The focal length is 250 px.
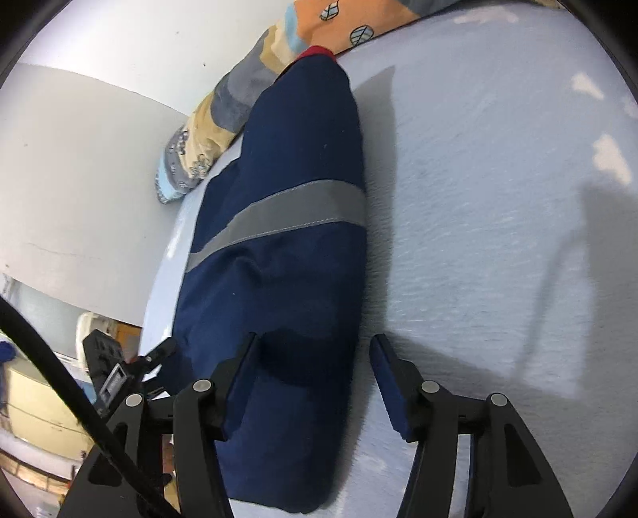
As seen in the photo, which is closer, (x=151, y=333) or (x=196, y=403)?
(x=196, y=403)

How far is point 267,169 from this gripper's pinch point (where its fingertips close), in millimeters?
109

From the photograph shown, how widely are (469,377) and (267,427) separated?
3.70 inches

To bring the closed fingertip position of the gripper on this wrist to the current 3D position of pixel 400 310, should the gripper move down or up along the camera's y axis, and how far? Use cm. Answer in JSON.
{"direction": "up", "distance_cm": 1.9}

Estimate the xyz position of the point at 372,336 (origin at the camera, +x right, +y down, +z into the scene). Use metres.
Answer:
(0.027, 0.030, 0.114)

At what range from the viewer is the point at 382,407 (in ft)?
0.327

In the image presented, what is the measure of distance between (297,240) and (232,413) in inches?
3.35

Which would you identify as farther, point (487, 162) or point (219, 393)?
point (487, 162)

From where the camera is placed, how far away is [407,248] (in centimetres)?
11.7

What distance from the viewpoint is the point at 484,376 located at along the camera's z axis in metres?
0.072

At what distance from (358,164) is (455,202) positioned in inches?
2.57

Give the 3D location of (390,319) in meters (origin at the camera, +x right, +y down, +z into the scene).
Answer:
(0.036, 0.022, 0.113)

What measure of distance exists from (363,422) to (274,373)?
0.162 ft

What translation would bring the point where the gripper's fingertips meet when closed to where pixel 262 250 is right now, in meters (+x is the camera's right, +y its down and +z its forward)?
(-0.030, -0.049, 0.002)

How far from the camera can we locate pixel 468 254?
0.091m

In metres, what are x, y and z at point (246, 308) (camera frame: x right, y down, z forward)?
(-0.036, 0.018, 0.124)

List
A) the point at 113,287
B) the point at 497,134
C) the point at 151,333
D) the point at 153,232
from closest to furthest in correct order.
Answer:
the point at 497,134 → the point at 151,333 → the point at 113,287 → the point at 153,232

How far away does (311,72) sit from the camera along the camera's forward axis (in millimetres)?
147

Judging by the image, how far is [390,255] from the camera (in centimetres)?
12.3

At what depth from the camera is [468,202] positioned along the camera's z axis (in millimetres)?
96

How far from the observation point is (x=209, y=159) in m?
0.611

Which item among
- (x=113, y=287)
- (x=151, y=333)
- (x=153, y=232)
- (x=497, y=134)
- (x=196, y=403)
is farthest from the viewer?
(x=153, y=232)

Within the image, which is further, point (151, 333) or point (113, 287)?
point (113, 287)

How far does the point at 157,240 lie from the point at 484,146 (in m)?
1.106

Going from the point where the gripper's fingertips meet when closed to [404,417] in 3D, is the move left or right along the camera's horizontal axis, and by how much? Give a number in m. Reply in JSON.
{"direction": "right", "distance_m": 0.025}

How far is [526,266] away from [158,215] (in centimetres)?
115.5

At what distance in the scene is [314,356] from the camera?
0.106 meters
